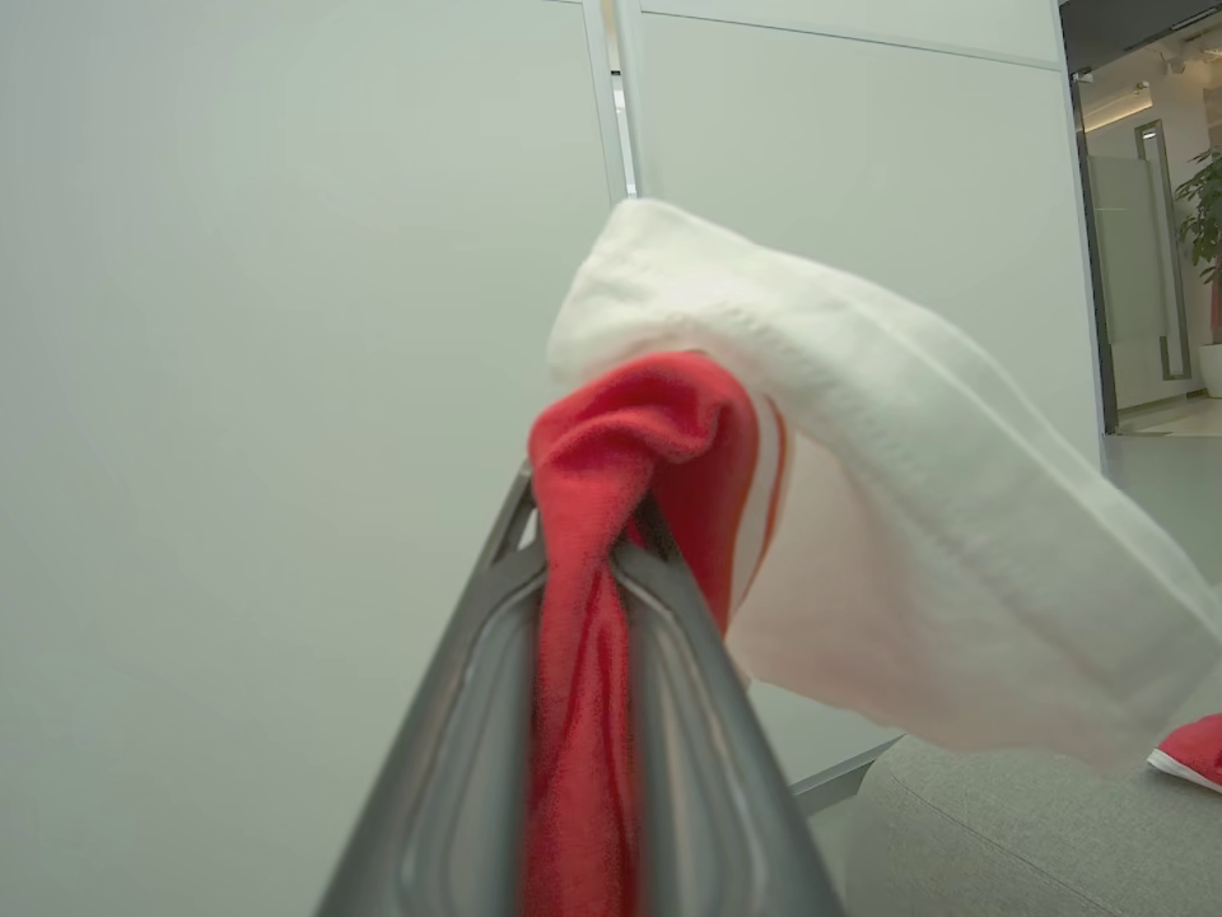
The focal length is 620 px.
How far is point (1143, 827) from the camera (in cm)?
41.2
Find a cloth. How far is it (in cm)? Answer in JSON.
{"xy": [976, 606], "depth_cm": 8.4}
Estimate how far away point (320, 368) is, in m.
0.69
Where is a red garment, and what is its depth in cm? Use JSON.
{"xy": [654, 428], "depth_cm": 7.5}
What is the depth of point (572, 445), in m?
0.08
